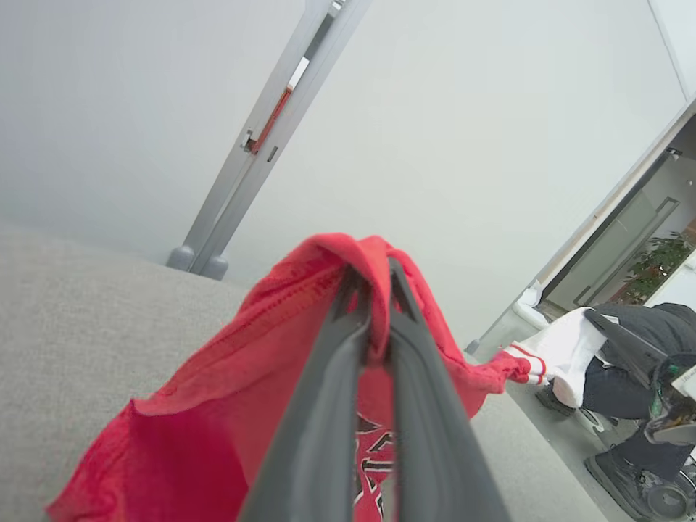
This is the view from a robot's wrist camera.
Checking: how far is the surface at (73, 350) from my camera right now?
about 25.9 cm
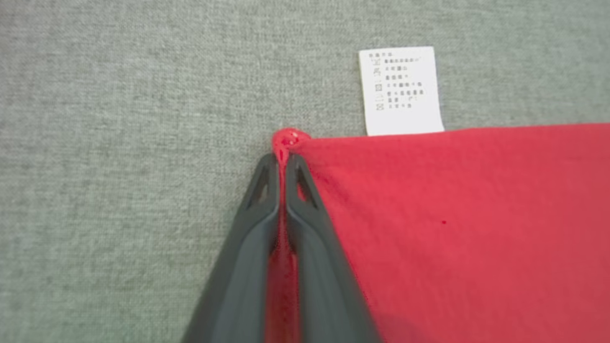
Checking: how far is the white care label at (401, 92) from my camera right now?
about 10.2 cm
